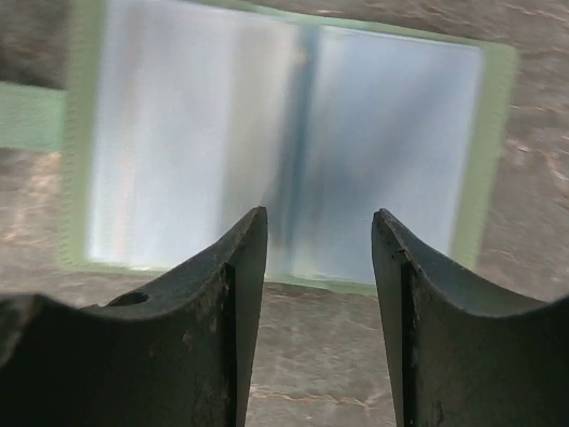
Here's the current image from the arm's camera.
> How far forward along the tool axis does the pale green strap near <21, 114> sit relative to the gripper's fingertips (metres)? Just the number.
0.025
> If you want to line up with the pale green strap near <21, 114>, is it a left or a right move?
left
